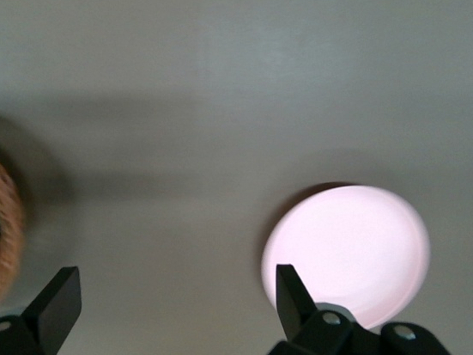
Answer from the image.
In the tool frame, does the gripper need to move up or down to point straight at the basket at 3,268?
To aim directly at the basket at 3,268, the end effector must shift, in its own frame, down.

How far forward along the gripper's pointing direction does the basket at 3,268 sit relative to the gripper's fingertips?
In the gripper's forward direction, the gap from the tips to the basket at 3,268 measures 0.168 meters.

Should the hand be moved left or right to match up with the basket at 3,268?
With the gripper as reference, the basket at 3,268 sits to the left.

